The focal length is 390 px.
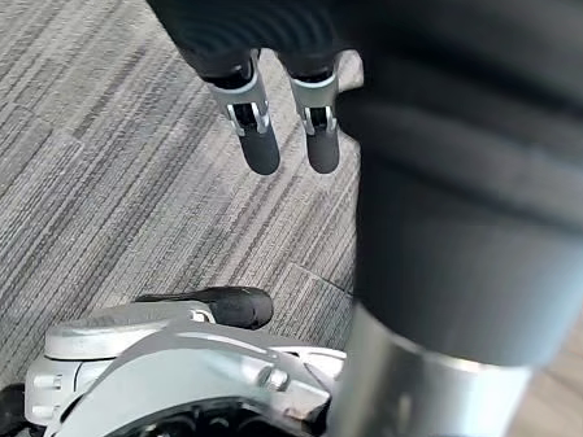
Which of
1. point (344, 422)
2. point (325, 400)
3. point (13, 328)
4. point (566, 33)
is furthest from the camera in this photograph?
point (13, 328)

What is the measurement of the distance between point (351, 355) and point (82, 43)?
0.607 meters

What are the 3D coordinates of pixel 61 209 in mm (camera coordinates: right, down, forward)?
(-286, -12, 541)

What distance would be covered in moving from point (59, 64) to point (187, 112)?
15.9 centimetres

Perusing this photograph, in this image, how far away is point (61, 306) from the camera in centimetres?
54.1

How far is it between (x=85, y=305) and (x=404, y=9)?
58.4 cm

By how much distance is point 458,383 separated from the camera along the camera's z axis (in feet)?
0.188

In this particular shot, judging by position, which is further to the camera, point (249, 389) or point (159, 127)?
point (159, 127)

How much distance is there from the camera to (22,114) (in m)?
0.534

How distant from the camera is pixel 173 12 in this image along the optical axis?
0.079 m

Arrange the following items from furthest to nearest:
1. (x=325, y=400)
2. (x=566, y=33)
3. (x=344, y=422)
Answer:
(x=325, y=400), (x=344, y=422), (x=566, y=33)

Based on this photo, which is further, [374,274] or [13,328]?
[13,328]

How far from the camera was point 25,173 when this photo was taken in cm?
53.4

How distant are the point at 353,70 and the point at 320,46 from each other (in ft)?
1.910

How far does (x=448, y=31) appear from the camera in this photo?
4.6cm

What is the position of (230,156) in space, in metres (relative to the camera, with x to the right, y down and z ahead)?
(-0.086, -0.090, 0.583)

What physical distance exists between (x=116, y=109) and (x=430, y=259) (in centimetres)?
57.7

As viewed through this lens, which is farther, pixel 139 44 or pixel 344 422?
pixel 139 44

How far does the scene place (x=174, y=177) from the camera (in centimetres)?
56.7

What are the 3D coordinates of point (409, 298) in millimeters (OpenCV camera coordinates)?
(18, 12, 57)

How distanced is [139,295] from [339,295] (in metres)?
0.283

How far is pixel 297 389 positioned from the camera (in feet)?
0.352

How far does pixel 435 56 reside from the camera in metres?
0.049
